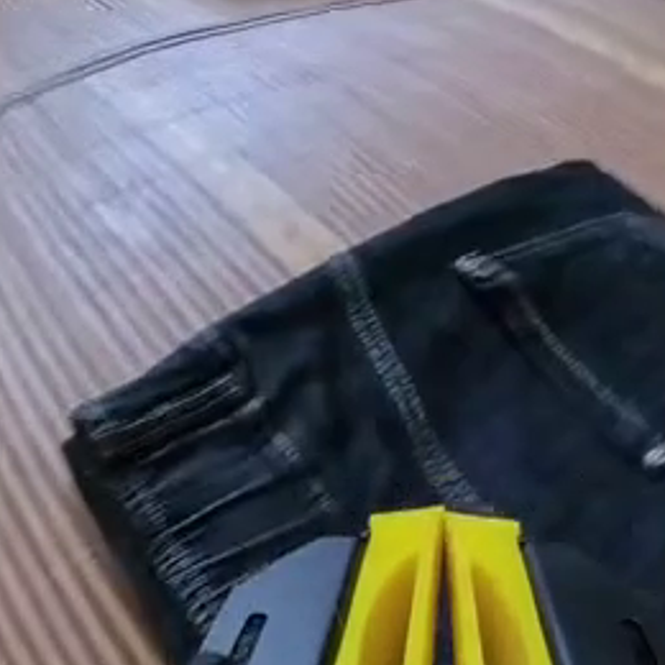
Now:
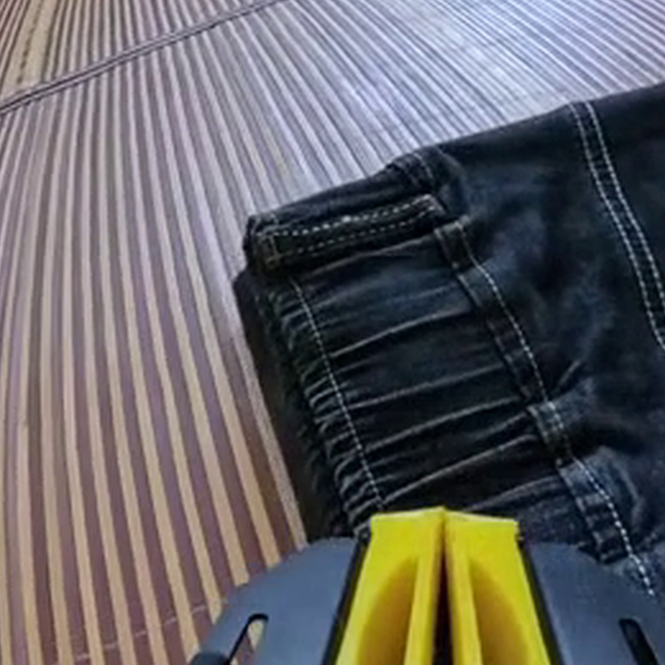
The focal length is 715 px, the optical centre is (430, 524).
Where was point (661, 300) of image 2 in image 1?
[428, 437]
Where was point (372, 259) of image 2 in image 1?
[190, 442]
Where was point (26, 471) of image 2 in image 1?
out of view
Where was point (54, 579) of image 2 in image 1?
out of view
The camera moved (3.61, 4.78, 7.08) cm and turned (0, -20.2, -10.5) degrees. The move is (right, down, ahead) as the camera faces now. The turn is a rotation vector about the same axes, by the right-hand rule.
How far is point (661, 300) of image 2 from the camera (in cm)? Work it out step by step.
In image 1: (428, 437)
Lens distortion: too large to triangulate
Depth by eye ≈ 25.0 cm
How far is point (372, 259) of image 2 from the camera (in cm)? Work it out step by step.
In image 1: (190, 442)
Lens distortion: too large to triangulate
Depth by eye ≈ 25.4 cm
